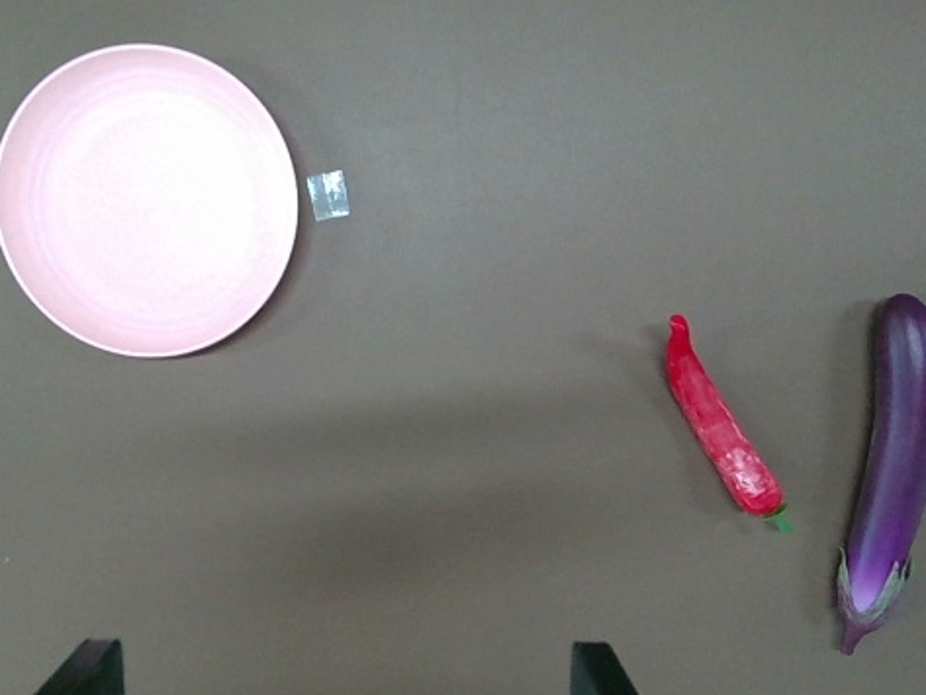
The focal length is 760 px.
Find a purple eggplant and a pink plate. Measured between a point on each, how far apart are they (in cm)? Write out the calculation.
Purple eggplant: at (911, 365), depth ≈ 48.7 cm
Pink plate: at (145, 179), depth ≈ 50.4 cm
Gap across the image ≈ 51.5 cm
Depth gap = 50.4 − 48.7 = 1.7 cm
Distance = √(gap across the image² + depth gap²) = √(51.5² + 1.7²) = 51.5 cm
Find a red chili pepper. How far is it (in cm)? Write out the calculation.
Location: (754, 490)
Edge pixels: (669, 340), (769, 517)
Size in pixels = √((769 − 669)² + (517 − 340)²) = 203 px
Real size ≈ 14.1 cm
Distance = focal length × real size / size in pixels = 760 × 14.1 / 203 = 52.8 cm
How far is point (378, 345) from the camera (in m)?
0.52
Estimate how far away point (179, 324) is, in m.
0.51
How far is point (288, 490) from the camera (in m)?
0.54
